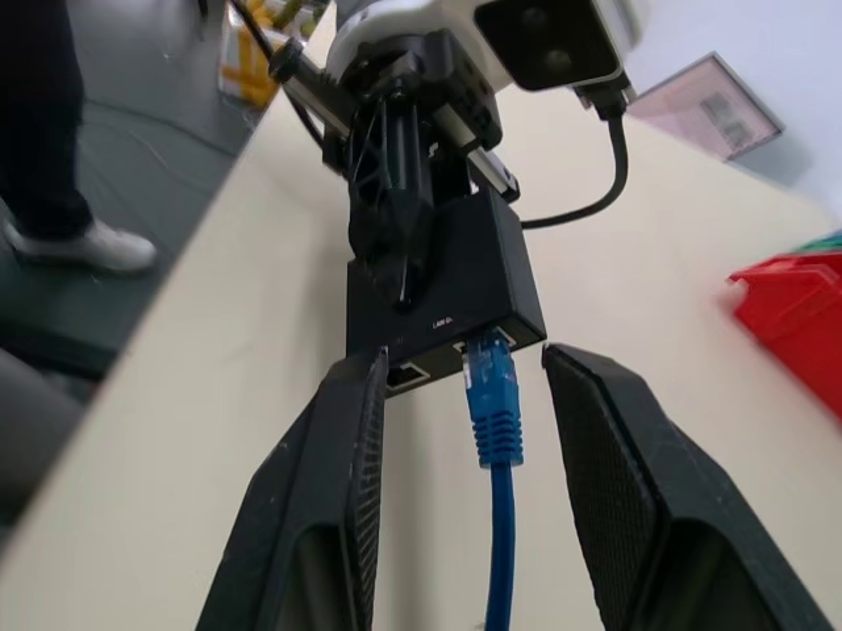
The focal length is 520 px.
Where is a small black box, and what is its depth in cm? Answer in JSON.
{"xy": [478, 289], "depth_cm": 14.3}
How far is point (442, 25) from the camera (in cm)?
17.5
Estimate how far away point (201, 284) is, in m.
0.26
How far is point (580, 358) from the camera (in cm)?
8.6
